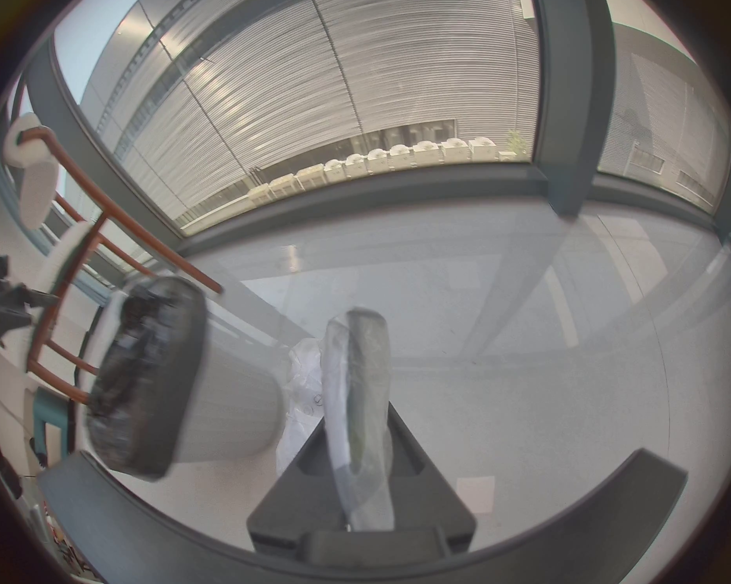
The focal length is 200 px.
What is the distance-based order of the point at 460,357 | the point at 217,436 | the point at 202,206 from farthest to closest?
the point at 202,206 > the point at 460,357 > the point at 217,436

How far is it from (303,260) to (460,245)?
1.201 ft

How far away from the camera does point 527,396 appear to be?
0.223 meters

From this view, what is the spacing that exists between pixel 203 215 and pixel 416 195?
838 millimetres

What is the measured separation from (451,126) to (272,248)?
58.7cm

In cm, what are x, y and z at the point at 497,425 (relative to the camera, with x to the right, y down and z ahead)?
(18.3, 18.3, 21.7)

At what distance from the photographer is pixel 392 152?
47.3 centimetres

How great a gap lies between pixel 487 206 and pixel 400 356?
1.352 ft

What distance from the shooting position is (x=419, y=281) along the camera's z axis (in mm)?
373

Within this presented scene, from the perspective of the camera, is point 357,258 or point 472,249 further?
point 357,258

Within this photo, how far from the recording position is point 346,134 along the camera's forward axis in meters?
0.443

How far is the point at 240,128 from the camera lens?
1.367 ft

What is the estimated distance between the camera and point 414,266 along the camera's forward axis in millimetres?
394

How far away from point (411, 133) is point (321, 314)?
1.587ft

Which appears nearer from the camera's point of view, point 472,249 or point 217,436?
point 217,436

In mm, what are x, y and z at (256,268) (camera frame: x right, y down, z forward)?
(-312, -68, 539)

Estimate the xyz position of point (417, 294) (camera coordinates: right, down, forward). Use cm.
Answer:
(9.4, 0.5, 36.0)

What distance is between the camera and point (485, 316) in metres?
0.303

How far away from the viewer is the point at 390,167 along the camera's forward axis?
0.507 m

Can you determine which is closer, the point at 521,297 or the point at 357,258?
the point at 521,297

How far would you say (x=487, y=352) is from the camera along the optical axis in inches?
10.81

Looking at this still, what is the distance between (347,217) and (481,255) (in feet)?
1.158

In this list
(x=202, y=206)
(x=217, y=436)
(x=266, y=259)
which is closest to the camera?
(x=217, y=436)
